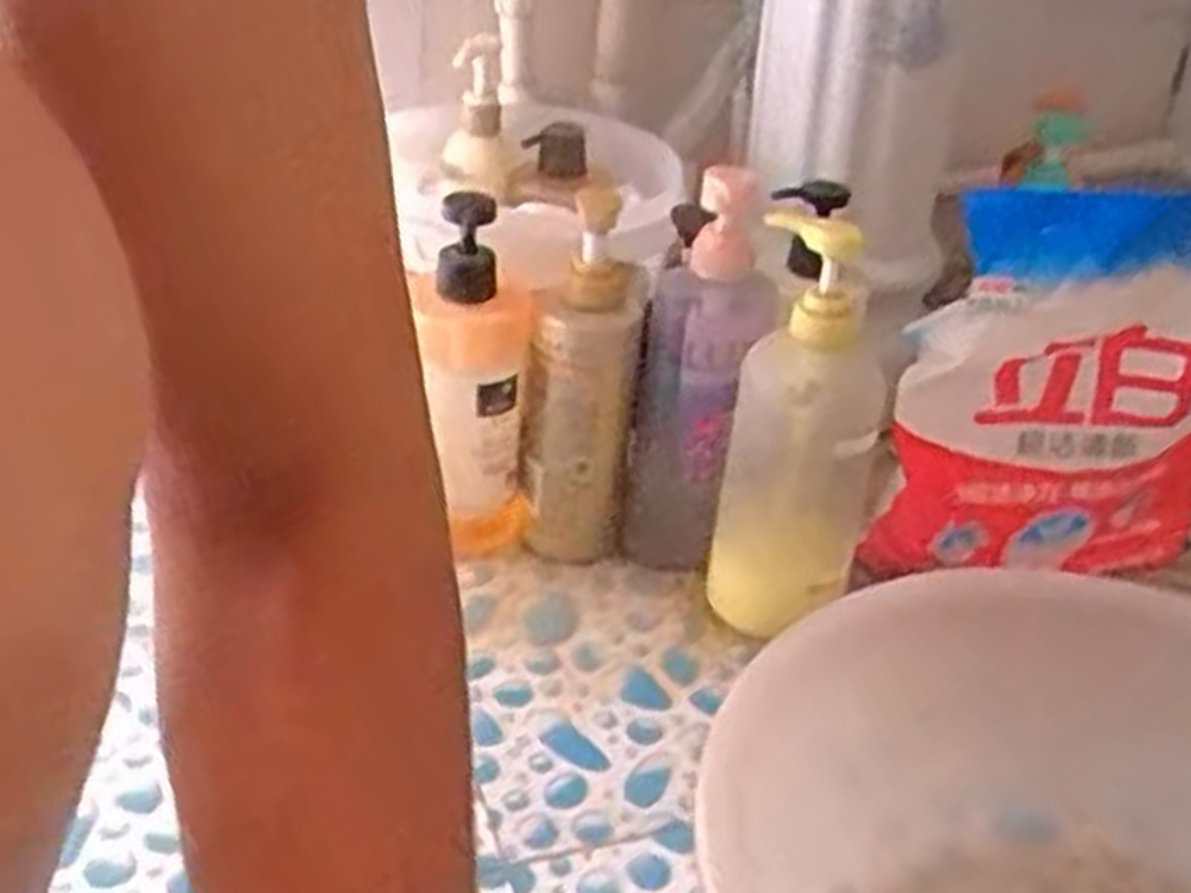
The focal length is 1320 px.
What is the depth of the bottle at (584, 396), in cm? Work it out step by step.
Endpoints: (606, 184), (560, 563)
Physical size ≈ 24.0 cm
Size in pixels = √((606 - 560)² + (563 - 184)²) = 382 px
Depth = focal length · physical size / size in pixels = 1320 · 24.0 / 382 = 82.9 cm
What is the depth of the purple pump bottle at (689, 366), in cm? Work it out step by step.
Endpoints: (751, 173), (648, 567)
Physical size ≈ 25.9 cm
Size in pixels = √((751 - 648)² + (567 - 173)²) = 407 px
Depth = focal length · physical size / size in pixels = 1320 · 25.9 / 407 = 84.0 cm
